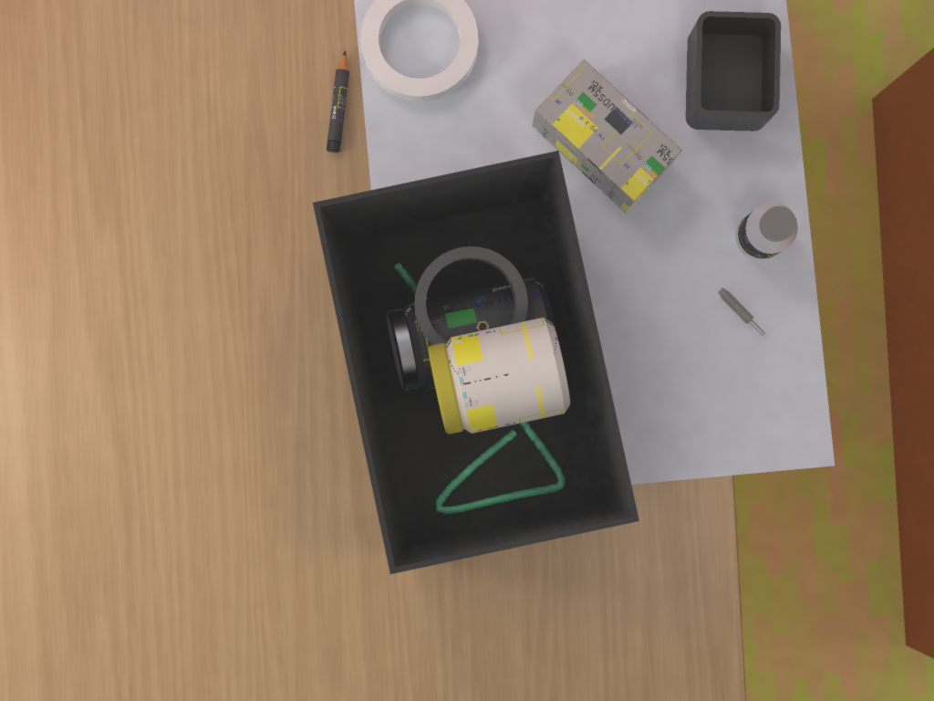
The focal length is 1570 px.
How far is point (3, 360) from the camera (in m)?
1.46
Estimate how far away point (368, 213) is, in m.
1.33
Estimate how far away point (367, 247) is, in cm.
146.5
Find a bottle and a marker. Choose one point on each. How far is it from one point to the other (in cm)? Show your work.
Bottle: pixel (766, 231), depth: about 137.4 cm
Marker: pixel (338, 106), depth: about 146.2 cm
Gap across the image: about 40.0 cm
Depth gap = 146.2 - 137.4 = 8.8 cm
Distance = sqrt(gap across the image^2 + depth gap^2) = sqrt(40.0^2 + 8.8^2) = 41.0 cm
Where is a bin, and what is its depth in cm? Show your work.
Position in the image: (733, 70)
Edge pixels: (732, 129), (734, 12)
Apparent size = sqrt((734 - 732)^2 + (129 - 12)^2) = 117 px
Physical size: about 10.5 cm
Depth = focal length * physical size / apparent size = 1570 * 10.5 / 117 = 140.9 cm
